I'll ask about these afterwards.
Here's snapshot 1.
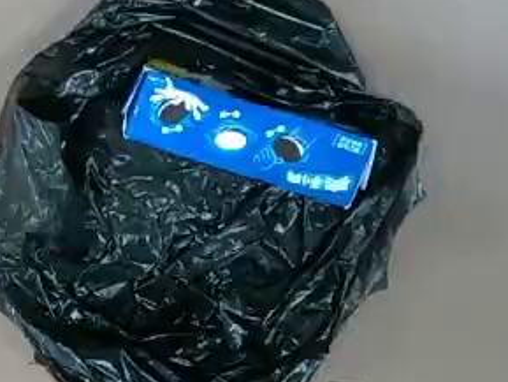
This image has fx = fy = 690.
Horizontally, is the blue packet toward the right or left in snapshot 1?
Left.

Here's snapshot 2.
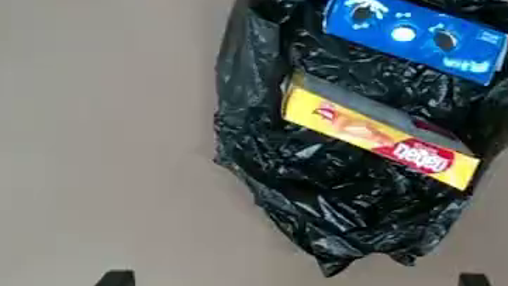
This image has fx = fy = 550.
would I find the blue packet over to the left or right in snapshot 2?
Right.

